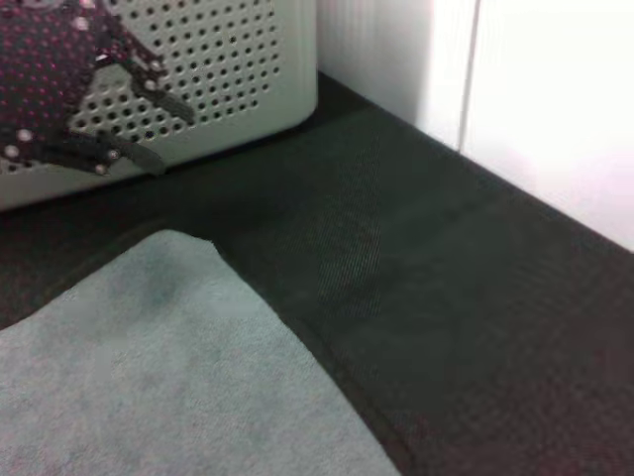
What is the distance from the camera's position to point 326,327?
1.070 feet

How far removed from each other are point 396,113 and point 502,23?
0.152 m

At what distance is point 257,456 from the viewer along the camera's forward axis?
267mm

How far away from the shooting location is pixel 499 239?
37.6 centimetres

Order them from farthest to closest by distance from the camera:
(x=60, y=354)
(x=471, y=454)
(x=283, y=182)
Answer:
(x=283, y=182), (x=60, y=354), (x=471, y=454)

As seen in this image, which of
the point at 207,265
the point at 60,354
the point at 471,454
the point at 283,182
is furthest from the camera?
the point at 283,182

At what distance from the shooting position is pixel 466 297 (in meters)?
0.339

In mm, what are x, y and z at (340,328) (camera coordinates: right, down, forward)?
(9, 48, 325)

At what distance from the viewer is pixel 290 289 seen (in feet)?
1.150

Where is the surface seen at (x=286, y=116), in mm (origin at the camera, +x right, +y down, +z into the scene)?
(-29, -97, 469)

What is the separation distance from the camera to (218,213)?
41.0 centimetres

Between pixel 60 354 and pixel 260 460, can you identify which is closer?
pixel 260 460

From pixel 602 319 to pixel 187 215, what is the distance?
0.263 meters

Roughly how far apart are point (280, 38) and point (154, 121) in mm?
107

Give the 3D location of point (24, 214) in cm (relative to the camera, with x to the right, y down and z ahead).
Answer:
(-20.5, -1.7, 41.5)

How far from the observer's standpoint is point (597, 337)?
1.033ft

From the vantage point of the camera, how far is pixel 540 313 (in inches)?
12.91

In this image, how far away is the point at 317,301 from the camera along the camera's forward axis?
1.119 ft

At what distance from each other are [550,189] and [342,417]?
0.246 meters

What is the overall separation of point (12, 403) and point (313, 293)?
0.532 ft

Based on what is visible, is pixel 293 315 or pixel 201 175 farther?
pixel 201 175

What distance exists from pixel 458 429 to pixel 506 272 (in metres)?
0.113

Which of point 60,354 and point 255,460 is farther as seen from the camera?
point 60,354
